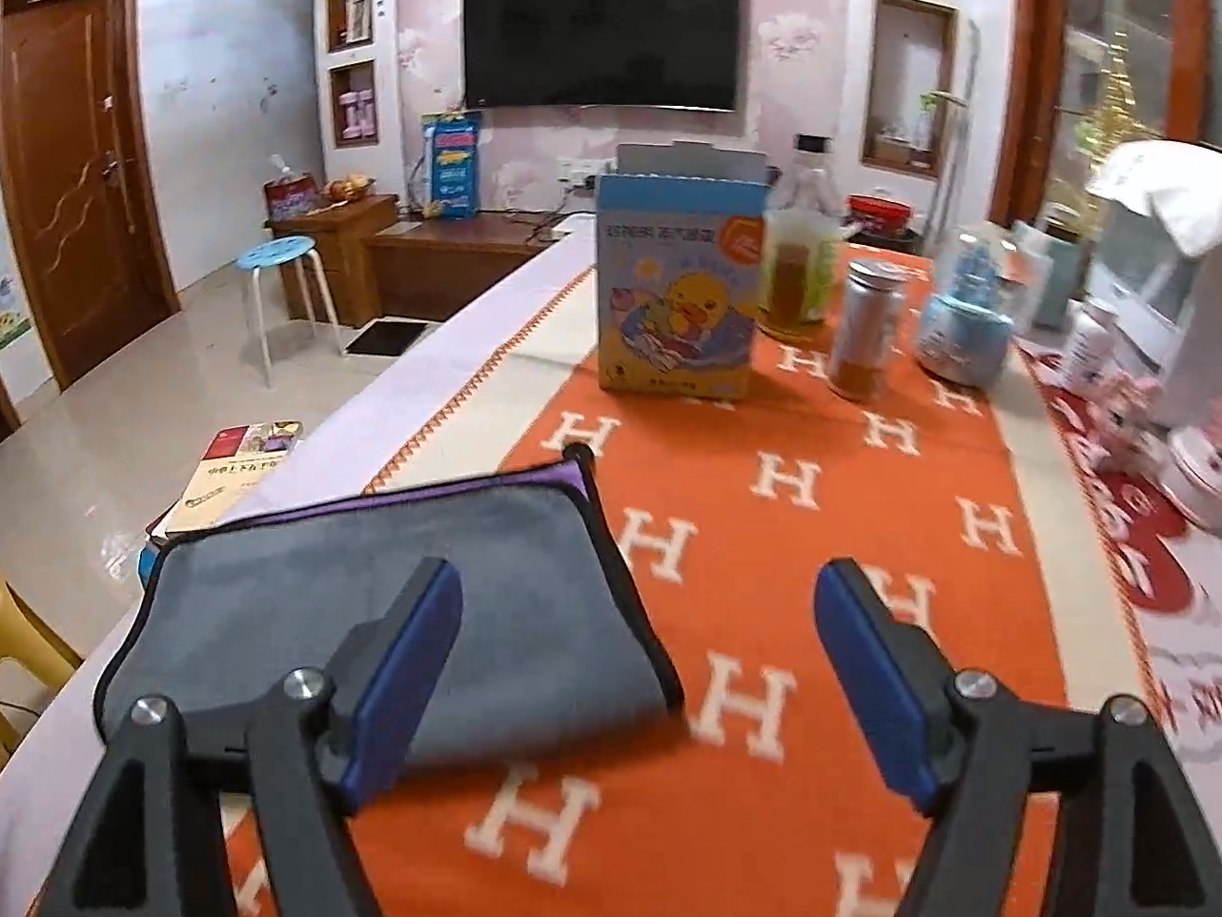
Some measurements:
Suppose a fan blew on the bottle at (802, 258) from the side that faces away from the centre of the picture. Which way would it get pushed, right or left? Left
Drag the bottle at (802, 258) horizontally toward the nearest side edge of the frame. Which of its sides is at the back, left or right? Left
